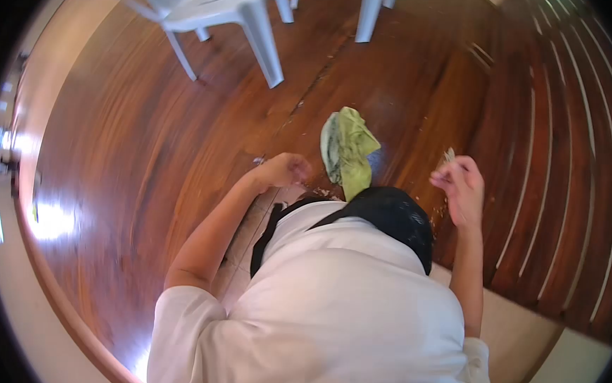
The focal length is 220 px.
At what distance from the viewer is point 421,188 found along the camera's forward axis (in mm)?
821

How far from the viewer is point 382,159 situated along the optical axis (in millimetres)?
817

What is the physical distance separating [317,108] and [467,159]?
2.099 ft

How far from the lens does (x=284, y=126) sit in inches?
32.50

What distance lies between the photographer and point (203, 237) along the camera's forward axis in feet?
1.015

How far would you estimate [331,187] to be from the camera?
0.805m

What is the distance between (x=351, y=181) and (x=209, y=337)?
0.699 m

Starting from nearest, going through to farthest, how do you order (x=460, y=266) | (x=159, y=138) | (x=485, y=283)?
(x=460, y=266), (x=485, y=283), (x=159, y=138)

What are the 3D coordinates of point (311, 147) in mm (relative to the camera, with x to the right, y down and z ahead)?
(20, -167, 814)

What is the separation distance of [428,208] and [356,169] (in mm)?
371

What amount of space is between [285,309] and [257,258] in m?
0.215

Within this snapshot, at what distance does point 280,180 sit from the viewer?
1.298 ft

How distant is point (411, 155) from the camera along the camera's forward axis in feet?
2.716

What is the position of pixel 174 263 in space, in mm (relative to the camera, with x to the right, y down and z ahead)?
(-215, 114, 291)

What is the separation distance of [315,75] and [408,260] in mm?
818

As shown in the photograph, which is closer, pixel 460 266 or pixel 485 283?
pixel 460 266

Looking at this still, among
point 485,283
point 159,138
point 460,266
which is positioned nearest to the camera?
point 460,266

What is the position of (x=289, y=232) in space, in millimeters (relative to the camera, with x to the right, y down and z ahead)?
(-29, 73, 383)

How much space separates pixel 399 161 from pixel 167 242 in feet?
3.452

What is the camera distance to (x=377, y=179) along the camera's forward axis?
80.5cm

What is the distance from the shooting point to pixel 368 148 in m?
0.805

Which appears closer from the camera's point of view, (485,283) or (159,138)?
(485,283)
